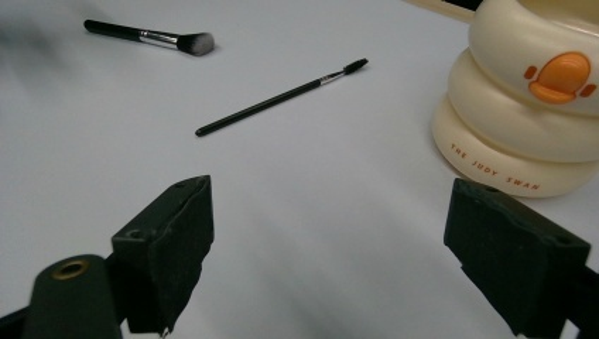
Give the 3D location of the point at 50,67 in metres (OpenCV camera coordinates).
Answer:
(-0.244, -0.100, 0.298)

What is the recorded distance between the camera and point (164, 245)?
6.6 centimetres

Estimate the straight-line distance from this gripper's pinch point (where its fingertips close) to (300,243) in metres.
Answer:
0.07

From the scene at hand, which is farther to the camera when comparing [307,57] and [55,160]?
[307,57]

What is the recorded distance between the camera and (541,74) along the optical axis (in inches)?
5.31

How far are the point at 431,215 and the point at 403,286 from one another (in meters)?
0.05

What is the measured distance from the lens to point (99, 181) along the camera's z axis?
0.21 metres

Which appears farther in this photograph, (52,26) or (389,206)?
(52,26)

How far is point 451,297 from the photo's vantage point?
15.3cm

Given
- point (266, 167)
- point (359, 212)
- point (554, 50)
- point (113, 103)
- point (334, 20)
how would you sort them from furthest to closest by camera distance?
1. point (334, 20)
2. point (113, 103)
3. point (266, 167)
4. point (359, 212)
5. point (554, 50)

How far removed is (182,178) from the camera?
20.6 cm

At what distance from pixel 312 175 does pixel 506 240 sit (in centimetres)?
13.8

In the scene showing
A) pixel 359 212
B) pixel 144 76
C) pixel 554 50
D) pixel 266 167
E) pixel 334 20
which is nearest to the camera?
pixel 554 50

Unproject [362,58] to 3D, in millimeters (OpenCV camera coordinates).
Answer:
(62, -108, 299)

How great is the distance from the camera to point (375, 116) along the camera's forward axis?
0.797 ft

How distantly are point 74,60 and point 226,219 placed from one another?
0.26 meters

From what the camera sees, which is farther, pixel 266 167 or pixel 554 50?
pixel 266 167

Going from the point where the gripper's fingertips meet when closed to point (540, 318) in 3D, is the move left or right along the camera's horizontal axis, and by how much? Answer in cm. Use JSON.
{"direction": "right", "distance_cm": 4.4}

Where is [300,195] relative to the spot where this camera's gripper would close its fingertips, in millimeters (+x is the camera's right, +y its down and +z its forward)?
(-8, 10, 83)

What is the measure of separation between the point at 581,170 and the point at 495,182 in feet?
0.13

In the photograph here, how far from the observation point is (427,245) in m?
0.17

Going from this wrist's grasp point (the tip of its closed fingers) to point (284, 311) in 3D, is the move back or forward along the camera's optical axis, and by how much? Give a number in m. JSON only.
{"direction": "forward", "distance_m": 0.038}

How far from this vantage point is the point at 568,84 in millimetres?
130

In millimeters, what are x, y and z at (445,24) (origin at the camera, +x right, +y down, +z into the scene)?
(166, -164, 345)

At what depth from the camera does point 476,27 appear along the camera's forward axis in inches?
6.34

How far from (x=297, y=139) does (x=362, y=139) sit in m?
0.05
